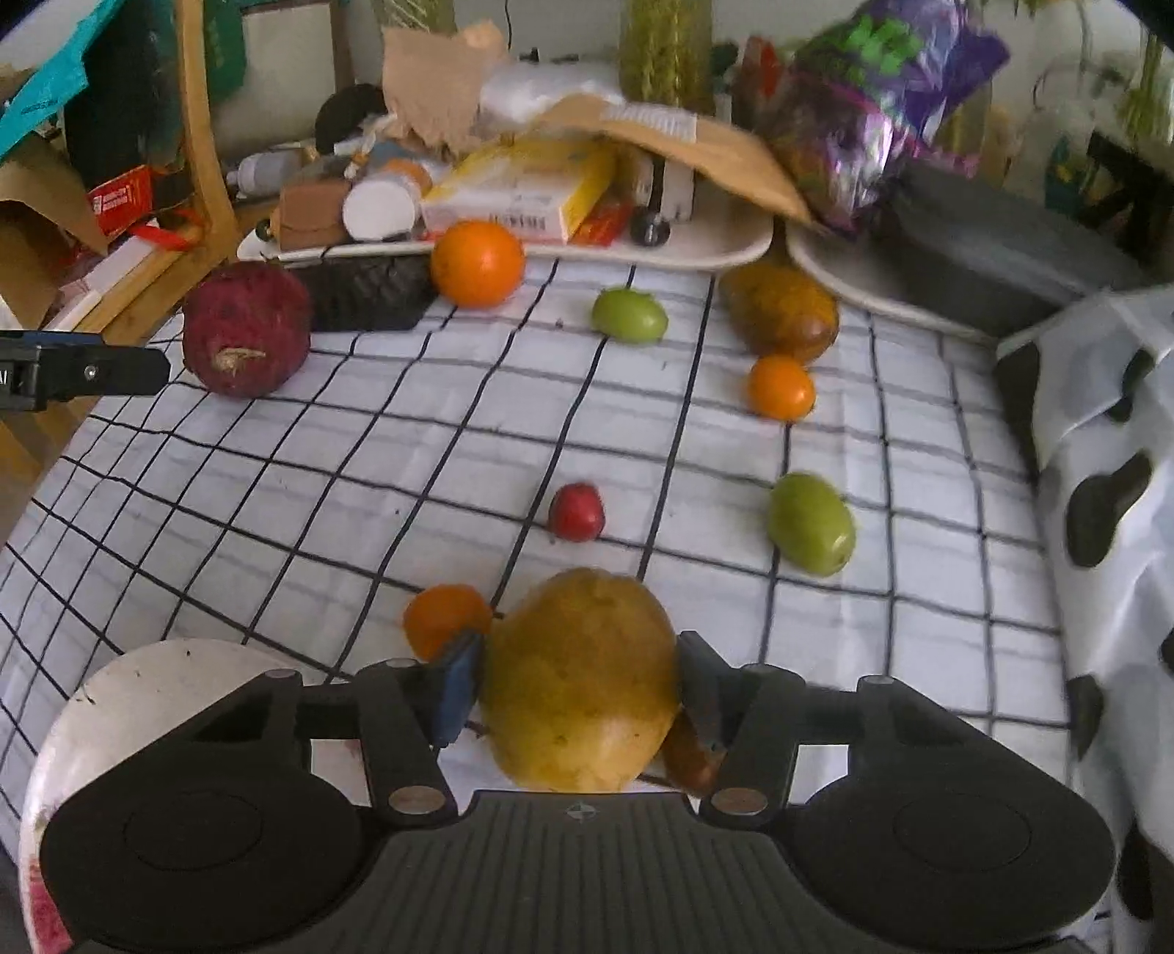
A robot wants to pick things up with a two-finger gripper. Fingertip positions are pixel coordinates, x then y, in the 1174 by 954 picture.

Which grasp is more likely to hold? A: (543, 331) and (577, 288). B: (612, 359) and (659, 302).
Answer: B

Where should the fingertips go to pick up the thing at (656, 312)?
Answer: [[551, 325], [707, 331]]

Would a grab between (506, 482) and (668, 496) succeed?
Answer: No

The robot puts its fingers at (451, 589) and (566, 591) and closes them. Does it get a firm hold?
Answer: No

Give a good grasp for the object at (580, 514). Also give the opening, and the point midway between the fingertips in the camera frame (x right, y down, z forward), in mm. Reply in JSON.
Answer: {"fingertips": [[523, 522], [634, 522]], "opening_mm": 41, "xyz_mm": [-1, 4, 201]}

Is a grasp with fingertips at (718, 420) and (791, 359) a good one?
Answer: No

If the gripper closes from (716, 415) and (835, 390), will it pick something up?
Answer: Yes

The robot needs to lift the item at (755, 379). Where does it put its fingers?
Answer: [[724, 366], [837, 436]]

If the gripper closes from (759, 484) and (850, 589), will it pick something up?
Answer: Yes

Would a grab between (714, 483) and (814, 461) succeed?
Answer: No

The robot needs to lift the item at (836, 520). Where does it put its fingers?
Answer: [[751, 473], [859, 601]]

